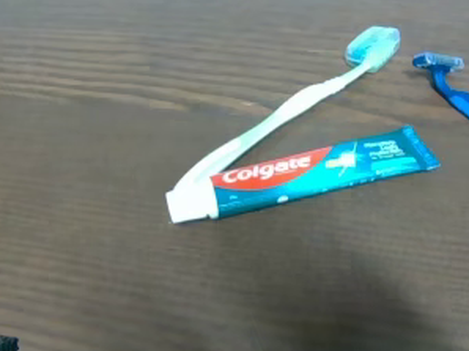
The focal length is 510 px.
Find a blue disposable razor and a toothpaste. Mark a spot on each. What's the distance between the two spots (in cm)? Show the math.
Blue disposable razor: at (441, 63), depth ~ 32.4 cm
Toothpaste: at (339, 166), depth ~ 26.9 cm
Offset in the image plane ~ 10.0 cm
Depth offset = 32.4 - 26.9 = 5.5 cm
Straight-line distance = sqrt(offset in the image plane**2 + depth offset**2) = sqrt(10.0**2 + 5.5**2) = 11.4 cm
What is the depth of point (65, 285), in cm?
24.4
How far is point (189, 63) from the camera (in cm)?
35.2
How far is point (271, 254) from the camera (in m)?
0.252
